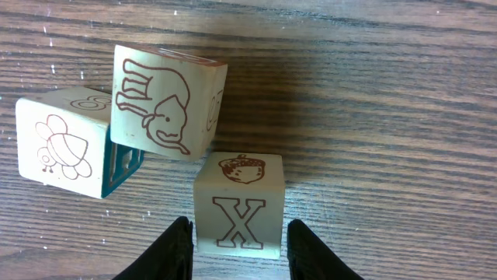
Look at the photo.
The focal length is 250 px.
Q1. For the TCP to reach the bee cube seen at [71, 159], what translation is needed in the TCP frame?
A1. The end effector reaches the bee cube seen at [71, 159] with its fingertips after moving 0.058 m to the left, 0.030 m up and 0.001 m forward.

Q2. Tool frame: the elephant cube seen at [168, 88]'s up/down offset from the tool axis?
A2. In the eye-in-hand camera, the up/down gap between the gripper's aim and the elephant cube seen at [168, 88] is 0.054 m up.

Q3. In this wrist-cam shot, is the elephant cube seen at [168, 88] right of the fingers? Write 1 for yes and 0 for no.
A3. 0

